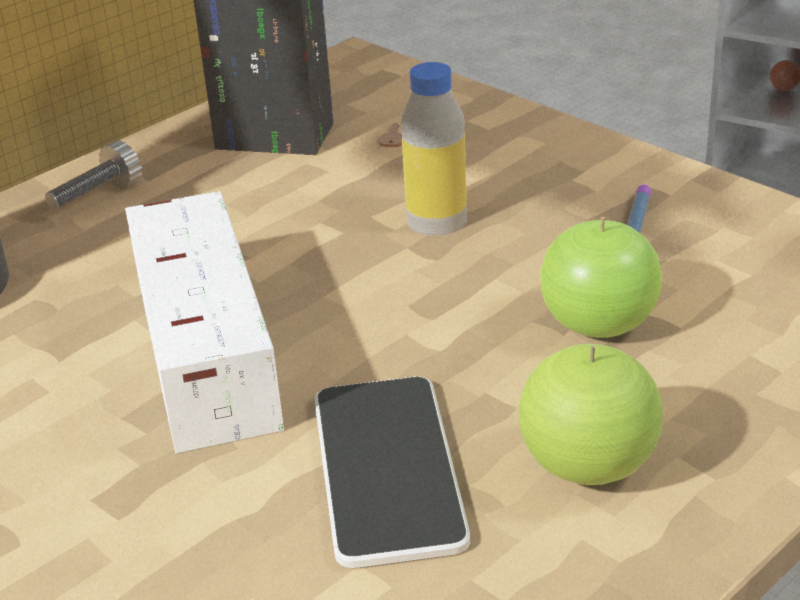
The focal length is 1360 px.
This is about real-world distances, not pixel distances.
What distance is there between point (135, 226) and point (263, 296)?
4.11 inches

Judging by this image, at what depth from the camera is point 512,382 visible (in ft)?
2.888

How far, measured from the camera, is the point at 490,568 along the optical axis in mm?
745

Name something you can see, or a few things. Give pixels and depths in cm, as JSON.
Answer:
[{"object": "box", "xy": [204, 323], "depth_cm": 83.9}, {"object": "bottle", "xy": [434, 153], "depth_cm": 99.5}]

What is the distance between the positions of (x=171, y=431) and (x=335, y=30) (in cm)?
231.9

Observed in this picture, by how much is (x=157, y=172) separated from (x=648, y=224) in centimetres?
40.9

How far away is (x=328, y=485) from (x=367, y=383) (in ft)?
0.321

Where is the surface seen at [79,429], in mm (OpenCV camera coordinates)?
(-203, 82, 864)

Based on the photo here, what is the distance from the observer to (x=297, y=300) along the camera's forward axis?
3.188ft

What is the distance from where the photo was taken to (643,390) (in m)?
0.763

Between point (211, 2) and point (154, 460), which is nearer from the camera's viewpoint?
point (154, 460)

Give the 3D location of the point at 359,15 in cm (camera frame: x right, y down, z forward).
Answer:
(-9.2, -64.9, 310.9)

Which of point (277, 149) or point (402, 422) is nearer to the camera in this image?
point (402, 422)

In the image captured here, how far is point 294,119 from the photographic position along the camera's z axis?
113.6cm

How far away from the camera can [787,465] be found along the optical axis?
80.1 centimetres

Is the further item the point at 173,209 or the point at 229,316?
the point at 173,209

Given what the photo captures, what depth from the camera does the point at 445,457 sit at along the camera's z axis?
81.1 cm

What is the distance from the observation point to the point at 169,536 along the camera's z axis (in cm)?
77.9
